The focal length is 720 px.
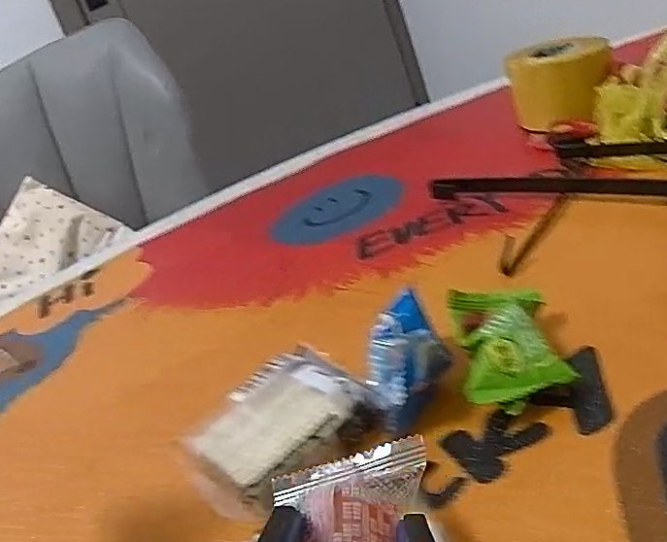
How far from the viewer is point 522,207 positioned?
0.417 metres

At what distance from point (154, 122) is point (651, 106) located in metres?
0.778

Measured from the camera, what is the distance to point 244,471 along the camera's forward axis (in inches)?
10.53

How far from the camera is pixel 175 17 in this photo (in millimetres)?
1864

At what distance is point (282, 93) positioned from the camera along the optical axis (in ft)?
6.637

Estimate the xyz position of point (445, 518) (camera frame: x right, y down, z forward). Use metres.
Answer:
(0.039, 0.086, 0.243)

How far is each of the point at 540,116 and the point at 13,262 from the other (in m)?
0.836

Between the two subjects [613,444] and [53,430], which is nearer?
[613,444]

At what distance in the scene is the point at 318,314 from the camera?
39.0 centimetres

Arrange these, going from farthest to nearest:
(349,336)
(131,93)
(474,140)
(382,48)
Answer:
(382,48), (131,93), (474,140), (349,336)

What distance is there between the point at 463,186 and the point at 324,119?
5.554ft

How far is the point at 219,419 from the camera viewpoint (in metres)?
0.295

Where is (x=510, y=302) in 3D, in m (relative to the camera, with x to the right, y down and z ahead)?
(0.072, 0.012, 0.294)

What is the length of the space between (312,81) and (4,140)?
111.1 cm

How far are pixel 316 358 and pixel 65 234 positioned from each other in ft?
2.755

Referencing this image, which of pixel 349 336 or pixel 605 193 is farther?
pixel 605 193

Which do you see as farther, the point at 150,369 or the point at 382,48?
the point at 382,48

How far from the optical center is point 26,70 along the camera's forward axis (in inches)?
43.34

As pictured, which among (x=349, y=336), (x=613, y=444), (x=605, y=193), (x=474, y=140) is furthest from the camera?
(x=474, y=140)

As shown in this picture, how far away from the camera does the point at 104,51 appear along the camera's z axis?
1057 mm

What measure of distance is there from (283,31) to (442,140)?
153.6cm

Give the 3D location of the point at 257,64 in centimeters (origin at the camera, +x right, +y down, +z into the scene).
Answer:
(-21.1, -57.9, 197.5)

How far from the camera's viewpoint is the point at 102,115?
3.527 ft
